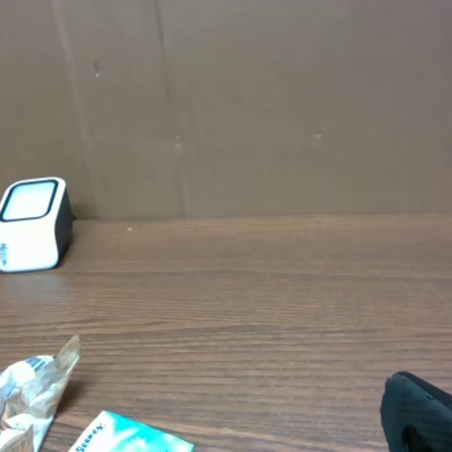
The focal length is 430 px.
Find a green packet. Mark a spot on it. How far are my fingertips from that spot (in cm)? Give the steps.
Where the fingertips would meet: at (178, 392), depth ≈ 9.5 cm
Green packet: at (120, 447), depth ≈ 26.5 cm
Ahead = object depth − fingertip depth = 26.5 − 9.5 = 17.0 cm
Right of the fingertips ≈ -3.6 cm
Down from the fingertips ≈ 9.7 cm
Straight-line distance = √(ahead² + right² + down²) = √(17.0² + (-3.6)² + 9.7²) = 19.9 cm
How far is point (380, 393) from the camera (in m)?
0.313
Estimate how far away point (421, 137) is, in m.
0.529
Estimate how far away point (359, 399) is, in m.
0.309
